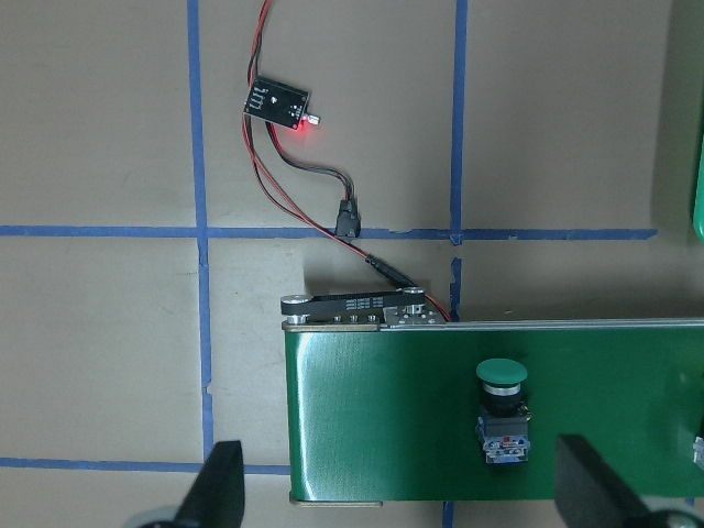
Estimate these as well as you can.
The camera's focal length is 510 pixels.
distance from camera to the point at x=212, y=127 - 472 mm
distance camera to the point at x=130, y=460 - 518 mm
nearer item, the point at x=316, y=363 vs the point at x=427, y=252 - the point at x=316, y=363
